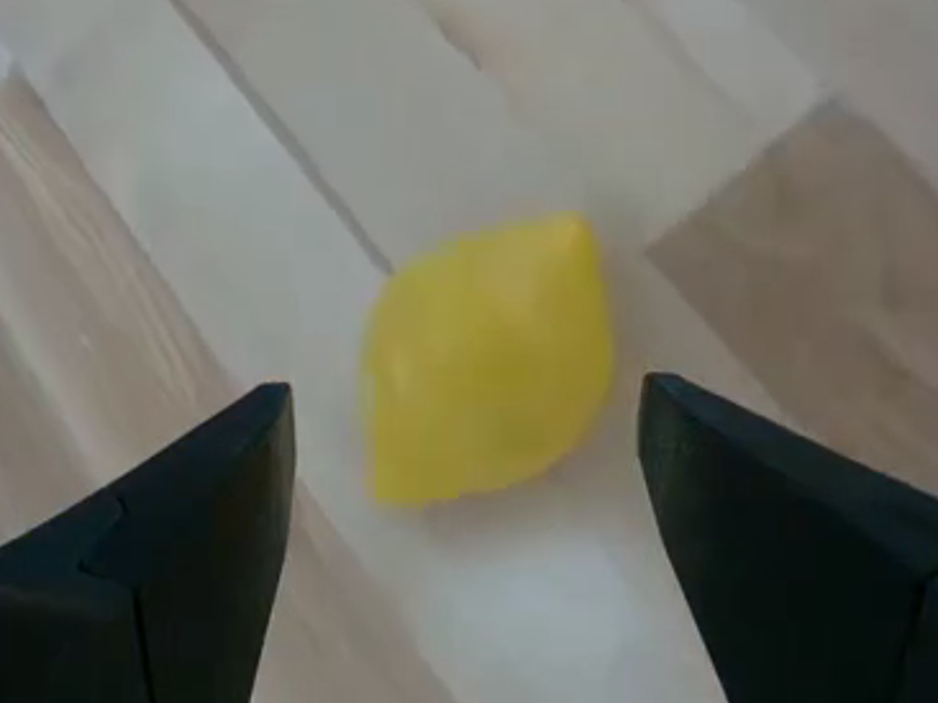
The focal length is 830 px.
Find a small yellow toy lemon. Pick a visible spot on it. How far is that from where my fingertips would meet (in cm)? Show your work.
Where the fingertips would meet: at (462, 415), depth: about 11.0 cm
Small yellow toy lemon: at (488, 329), depth: about 13.8 cm
Ahead = object depth - fingertip depth = 13.8 - 11.0 = 2.8 cm
Right of the fingertips: about 0.7 cm
Down from the fingertips: about -0.9 cm
Distance = sqrt(ahead^2 + right^2 + down^2) = sqrt(2.8^2 + 0.7^2 + (-0.9)^2) = 3.0 cm
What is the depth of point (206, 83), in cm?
20.2
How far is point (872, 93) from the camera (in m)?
0.15
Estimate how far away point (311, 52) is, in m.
0.19
